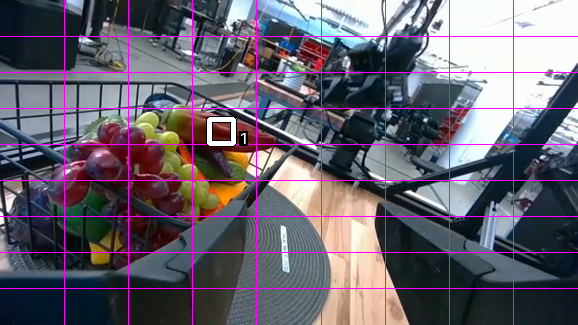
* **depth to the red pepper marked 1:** 339 mm.
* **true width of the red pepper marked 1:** 43 mm.
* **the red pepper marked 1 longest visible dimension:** 126 mm.
